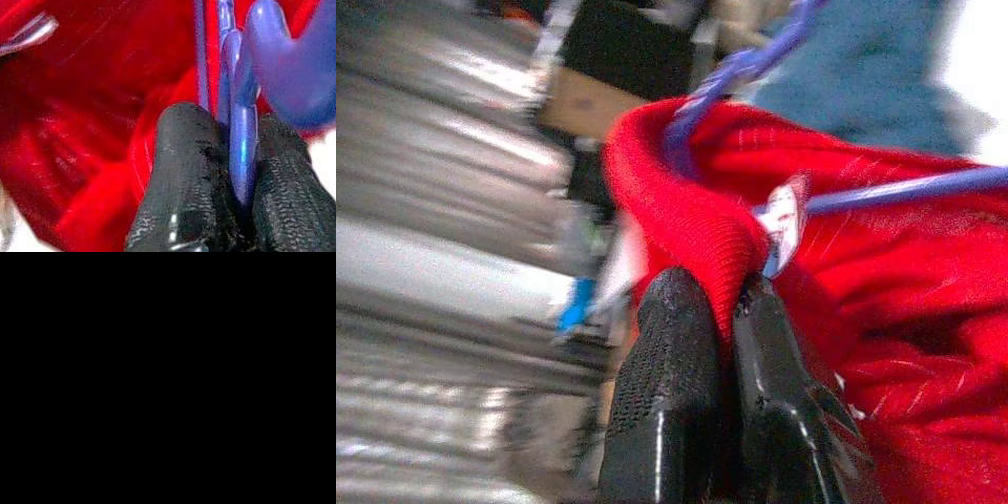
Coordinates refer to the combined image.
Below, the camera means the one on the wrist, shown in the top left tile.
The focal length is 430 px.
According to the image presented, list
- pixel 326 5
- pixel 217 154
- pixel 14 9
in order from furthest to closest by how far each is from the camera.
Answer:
pixel 14 9 → pixel 217 154 → pixel 326 5

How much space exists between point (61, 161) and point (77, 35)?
0.06 m

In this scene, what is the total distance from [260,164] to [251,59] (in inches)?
0.70

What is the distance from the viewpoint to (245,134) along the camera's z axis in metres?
0.07

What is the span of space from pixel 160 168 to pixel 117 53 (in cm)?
15.0

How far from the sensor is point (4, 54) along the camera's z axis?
197 millimetres

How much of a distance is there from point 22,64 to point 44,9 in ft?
0.10

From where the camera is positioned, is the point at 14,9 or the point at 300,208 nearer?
the point at 300,208

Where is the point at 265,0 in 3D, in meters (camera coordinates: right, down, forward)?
(0.016, -0.020, 0.067)

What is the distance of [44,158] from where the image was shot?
20.9cm

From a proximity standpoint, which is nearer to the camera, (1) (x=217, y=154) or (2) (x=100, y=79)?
(1) (x=217, y=154)

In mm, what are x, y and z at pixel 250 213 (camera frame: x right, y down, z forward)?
(13, 14, 67)

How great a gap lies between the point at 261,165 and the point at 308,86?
19 millimetres

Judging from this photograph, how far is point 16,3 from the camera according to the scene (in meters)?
0.19

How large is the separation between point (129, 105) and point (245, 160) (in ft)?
0.52

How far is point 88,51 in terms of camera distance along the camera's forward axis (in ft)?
0.68

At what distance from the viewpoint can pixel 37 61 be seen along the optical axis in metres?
0.21

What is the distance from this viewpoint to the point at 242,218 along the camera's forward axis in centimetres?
6.7

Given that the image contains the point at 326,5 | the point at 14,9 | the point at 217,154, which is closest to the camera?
the point at 326,5

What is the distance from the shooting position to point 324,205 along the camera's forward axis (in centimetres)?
6.3

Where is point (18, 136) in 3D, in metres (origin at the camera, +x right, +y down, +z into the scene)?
(-0.072, 0.005, 0.213)

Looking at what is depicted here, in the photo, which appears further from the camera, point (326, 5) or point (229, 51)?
point (229, 51)

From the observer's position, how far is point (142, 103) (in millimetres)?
222
